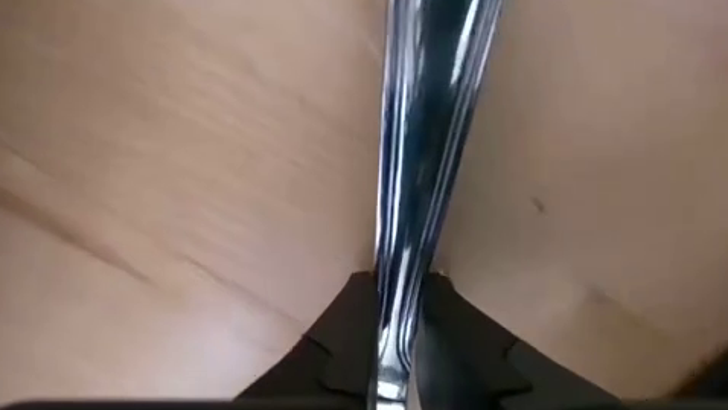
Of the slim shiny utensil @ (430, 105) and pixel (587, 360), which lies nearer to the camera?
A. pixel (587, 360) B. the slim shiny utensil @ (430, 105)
B
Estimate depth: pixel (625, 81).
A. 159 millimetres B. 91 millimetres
B
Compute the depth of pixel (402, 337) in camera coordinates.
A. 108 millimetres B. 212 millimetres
A
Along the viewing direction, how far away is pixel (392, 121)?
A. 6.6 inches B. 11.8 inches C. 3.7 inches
C
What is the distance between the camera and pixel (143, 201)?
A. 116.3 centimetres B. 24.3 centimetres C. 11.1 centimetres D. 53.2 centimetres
C
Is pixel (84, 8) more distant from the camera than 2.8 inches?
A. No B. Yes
B
